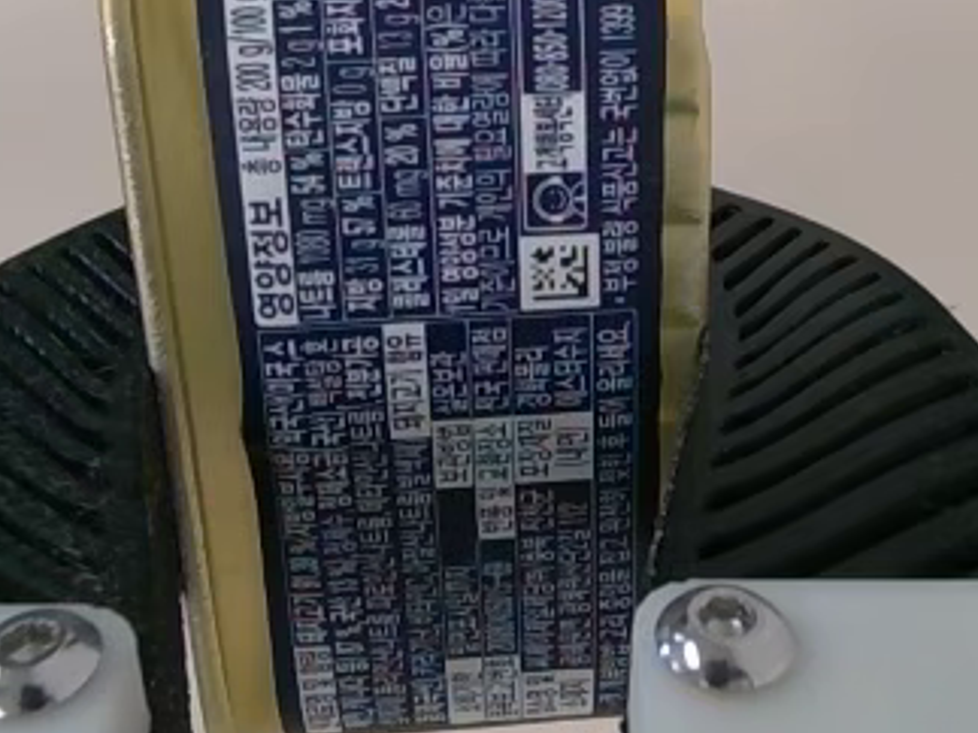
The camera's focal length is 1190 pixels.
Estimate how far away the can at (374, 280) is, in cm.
9.7
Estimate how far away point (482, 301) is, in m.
0.10
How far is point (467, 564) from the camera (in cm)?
10.4
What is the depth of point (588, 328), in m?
0.10
